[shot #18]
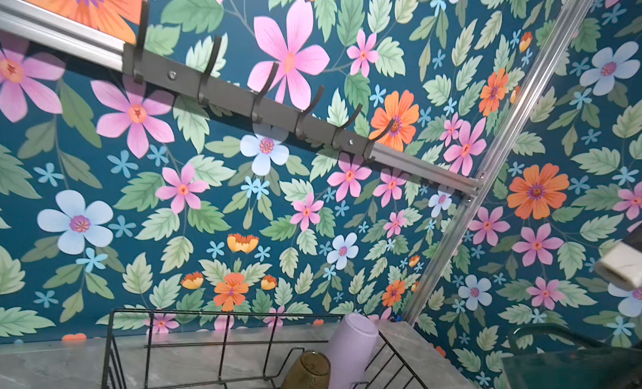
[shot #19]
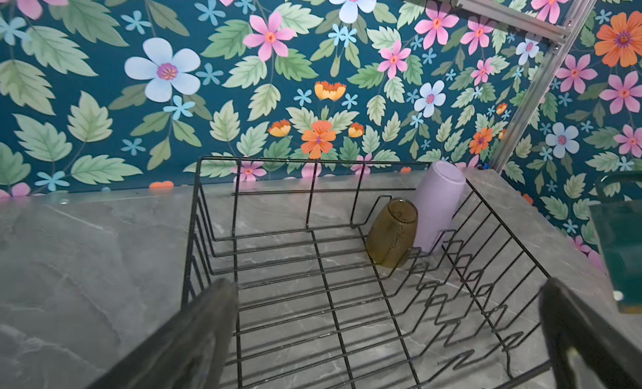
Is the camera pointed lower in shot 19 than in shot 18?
yes
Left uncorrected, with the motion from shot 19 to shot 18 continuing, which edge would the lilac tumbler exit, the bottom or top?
bottom
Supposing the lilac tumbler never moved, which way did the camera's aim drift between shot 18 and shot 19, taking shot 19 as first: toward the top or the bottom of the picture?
the top
